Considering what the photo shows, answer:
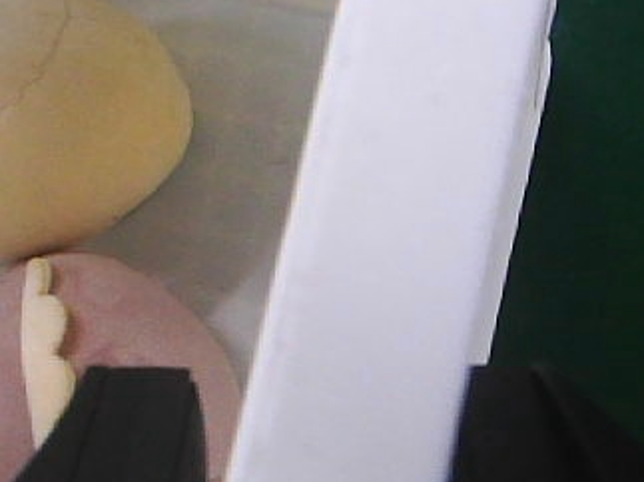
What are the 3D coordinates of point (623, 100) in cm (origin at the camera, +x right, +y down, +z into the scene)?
(9.3, -4.3, 30.5)

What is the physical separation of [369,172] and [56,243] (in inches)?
7.79

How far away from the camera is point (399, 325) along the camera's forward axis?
8.6cm

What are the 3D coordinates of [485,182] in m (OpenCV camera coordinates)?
(0.014, -0.005, 0.087)

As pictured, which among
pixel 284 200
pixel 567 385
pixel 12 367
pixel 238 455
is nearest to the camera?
pixel 238 455

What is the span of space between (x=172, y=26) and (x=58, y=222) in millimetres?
82

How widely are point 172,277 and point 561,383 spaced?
20.3cm

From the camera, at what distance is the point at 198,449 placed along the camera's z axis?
0.102 metres

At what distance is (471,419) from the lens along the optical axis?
9.7 cm

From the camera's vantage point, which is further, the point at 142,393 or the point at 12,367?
the point at 12,367

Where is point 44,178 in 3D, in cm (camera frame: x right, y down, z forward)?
(-6.9, -1.6, 24.9)

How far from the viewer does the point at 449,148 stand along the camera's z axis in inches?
3.44

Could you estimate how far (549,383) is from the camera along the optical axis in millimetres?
104

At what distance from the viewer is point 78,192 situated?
258mm

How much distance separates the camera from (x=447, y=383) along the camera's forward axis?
0.086 metres

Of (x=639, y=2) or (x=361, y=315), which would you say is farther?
(x=639, y=2)

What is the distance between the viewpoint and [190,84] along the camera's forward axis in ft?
1.010

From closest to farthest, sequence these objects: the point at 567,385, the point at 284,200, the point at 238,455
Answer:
the point at 238,455, the point at 567,385, the point at 284,200

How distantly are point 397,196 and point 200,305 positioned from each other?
0.695 feet

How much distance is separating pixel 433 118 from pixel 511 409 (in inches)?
1.21

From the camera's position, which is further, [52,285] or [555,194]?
[555,194]

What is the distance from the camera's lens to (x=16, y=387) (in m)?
0.228

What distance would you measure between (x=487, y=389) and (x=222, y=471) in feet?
0.506
